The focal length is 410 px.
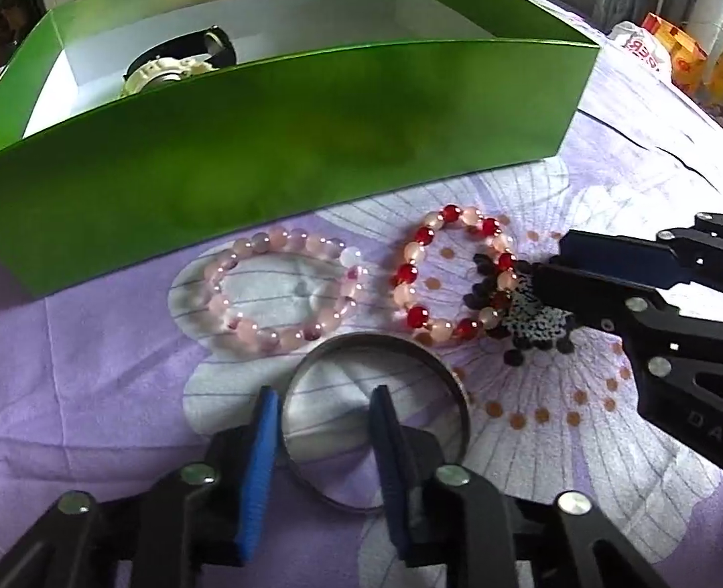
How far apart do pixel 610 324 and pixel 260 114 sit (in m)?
0.135

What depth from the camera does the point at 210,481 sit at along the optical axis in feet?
0.236

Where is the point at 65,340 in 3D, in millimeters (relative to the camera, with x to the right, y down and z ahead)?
(-116, 19, 131)

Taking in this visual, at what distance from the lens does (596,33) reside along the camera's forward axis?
372mm

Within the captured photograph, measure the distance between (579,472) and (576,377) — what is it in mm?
36

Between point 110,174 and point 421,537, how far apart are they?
5.27 inches

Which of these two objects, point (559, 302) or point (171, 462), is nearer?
point (171, 462)

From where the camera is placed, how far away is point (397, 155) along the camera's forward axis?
164 mm

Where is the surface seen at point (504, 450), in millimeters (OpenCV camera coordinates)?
(49, 52, 125)

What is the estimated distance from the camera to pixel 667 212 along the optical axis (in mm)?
200

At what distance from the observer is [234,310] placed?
0.470ft

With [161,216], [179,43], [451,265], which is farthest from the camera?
[179,43]

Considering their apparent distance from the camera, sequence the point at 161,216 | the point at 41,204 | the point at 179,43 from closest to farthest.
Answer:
the point at 41,204 → the point at 161,216 → the point at 179,43

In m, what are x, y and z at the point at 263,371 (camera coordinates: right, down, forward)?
(-0.033, 0.026, 0.134)

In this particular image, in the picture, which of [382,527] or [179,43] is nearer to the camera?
[382,527]

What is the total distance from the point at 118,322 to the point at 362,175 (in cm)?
11.4

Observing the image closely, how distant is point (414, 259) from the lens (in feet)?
0.523

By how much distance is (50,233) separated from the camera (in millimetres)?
117

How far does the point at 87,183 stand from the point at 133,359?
0.064 meters

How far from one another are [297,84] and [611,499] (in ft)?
0.585

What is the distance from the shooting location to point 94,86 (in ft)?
0.751

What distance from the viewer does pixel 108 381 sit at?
125 millimetres

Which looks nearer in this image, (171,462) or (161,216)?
(171,462)
